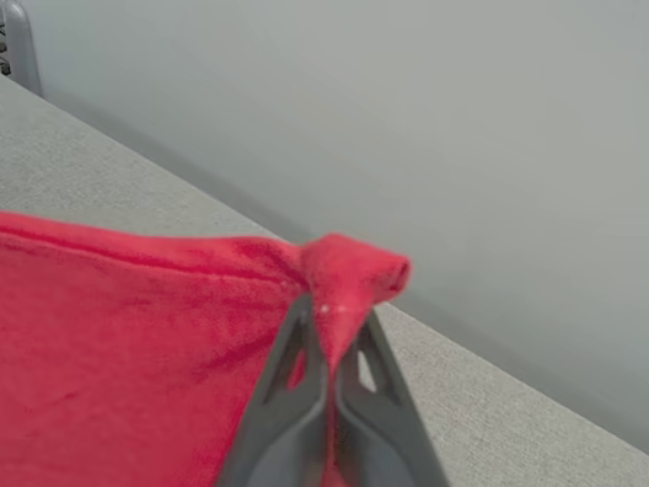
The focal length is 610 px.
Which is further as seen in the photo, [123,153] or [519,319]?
[519,319]

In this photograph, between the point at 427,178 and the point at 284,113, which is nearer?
the point at 427,178

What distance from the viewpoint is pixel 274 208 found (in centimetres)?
69.6

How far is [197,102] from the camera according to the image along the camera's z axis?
0.68m

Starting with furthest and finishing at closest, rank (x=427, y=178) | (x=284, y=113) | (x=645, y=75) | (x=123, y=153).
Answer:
(x=284, y=113)
(x=427, y=178)
(x=123, y=153)
(x=645, y=75)

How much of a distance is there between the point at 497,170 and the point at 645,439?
0.966 feet

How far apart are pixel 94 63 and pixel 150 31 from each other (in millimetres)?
143

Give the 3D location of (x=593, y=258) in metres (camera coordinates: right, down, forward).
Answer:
(0.216, 0.013, 0.493)

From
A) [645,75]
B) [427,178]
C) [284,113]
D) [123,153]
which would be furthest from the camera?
[284,113]

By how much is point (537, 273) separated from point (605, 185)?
0.349 feet

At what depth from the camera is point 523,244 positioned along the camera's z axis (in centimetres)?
52.3

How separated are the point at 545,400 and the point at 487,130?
0.21 m

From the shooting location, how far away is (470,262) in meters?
0.57

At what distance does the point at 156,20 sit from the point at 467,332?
1.521ft

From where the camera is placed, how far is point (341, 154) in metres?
0.59

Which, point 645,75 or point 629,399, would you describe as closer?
point 645,75

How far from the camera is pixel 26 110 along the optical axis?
0.47 m

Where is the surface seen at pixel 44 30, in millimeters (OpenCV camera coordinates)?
(-370, -282, 789)

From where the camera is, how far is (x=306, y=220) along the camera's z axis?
2.214ft

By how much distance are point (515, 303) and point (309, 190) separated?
9.36 inches

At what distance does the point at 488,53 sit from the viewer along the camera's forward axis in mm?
452

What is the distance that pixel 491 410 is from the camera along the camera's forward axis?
1.220 ft

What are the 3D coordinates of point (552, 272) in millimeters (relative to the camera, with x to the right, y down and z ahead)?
(193, 25, 521)
